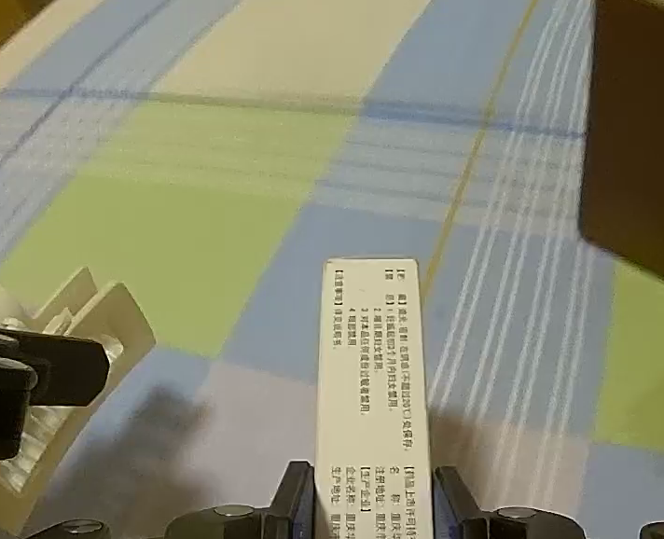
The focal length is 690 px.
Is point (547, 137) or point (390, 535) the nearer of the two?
point (390, 535)

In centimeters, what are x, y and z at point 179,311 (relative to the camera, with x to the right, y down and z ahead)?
(-6.6, 1.8, 29.7)

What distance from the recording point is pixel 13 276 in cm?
33.3

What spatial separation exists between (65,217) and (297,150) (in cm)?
13.0

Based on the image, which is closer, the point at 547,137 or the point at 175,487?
the point at 175,487

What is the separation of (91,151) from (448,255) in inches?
9.02

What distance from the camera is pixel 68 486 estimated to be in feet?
0.80

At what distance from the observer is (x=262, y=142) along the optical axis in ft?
1.23

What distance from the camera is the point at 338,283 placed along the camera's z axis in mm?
167

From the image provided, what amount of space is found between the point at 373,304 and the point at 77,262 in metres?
0.22

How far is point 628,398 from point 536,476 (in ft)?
0.15

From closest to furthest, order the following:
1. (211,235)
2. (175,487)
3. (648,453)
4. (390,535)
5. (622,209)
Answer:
(390,535) → (648,453) → (175,487) → (622,209) → (211,235)

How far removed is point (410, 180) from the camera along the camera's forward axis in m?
0.33

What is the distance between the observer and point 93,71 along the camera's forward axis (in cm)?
47.4

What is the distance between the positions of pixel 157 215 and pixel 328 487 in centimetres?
24.0

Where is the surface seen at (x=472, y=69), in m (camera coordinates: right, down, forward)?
(0.081, -0.119, 0.395)

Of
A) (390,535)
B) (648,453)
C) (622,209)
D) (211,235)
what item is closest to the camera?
(390,535)

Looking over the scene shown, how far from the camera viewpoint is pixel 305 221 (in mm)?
324

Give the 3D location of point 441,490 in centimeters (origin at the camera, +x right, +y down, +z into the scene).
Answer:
(2.0, 4.0, 12.2)

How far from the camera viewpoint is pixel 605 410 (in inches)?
9.07

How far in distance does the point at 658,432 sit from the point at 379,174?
0.593 feet

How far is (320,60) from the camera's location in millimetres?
427

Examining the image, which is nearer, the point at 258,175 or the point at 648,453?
the point at 648,453
